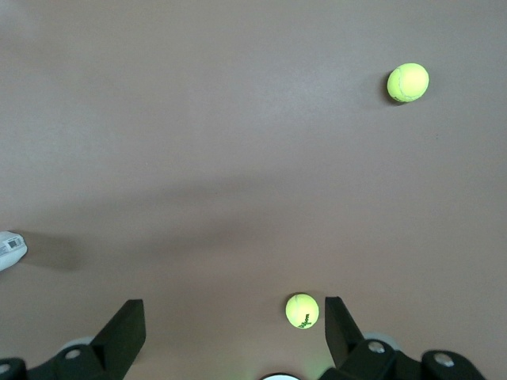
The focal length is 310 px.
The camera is 23.9 inches above the table.
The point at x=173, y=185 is 0.0 inches above the table.
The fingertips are 18.1 inches off the table.
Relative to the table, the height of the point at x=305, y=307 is 2.0 inches.
